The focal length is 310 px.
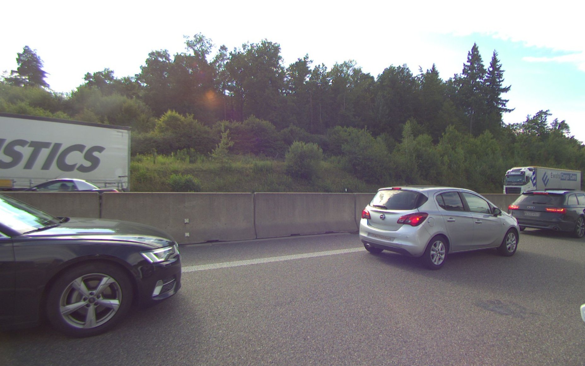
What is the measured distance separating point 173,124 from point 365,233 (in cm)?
3785

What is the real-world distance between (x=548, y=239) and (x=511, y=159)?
59.8 metres

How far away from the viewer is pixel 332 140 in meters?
47.1

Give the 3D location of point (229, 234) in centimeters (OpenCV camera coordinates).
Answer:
(-158, 124, 785)

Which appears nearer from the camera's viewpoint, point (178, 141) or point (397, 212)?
point (397, 212)

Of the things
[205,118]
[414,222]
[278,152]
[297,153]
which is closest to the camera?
[414,222]

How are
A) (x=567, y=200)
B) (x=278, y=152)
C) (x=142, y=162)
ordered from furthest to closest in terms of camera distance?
(x=278, y=152)
(x=142, y=162)
(x=567, y=200)

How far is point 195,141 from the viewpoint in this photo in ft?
123

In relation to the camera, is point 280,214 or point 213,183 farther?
point 213,183

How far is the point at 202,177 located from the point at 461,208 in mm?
26155

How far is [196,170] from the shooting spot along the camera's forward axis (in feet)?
98.5

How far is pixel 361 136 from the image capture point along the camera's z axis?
40.0 metres

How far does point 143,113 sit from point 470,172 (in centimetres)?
5728

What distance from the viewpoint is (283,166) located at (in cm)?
3579

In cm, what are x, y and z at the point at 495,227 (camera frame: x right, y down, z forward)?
(429, 91, 653)

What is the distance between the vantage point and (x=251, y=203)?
8.34m

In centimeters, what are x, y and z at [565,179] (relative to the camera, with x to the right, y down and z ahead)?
(3834, -46, 4337)

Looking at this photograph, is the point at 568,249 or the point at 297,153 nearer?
the point at 568,249

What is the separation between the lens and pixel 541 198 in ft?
32.5

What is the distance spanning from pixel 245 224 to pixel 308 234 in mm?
1828

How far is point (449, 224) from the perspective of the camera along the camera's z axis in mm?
5818

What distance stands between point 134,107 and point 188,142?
20162 mm

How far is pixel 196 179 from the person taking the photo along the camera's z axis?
28.0m
